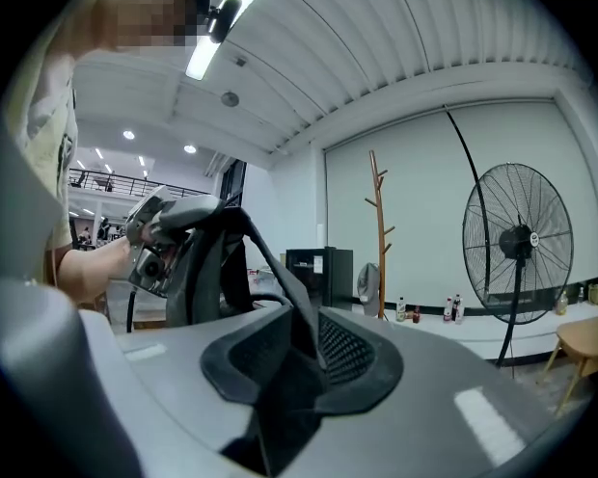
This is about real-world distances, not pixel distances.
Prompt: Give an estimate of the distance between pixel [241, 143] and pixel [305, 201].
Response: Around 5.7 feet.

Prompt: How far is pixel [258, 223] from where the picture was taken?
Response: Maybe 9.7 feet.

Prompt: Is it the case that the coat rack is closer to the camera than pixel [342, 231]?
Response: yep

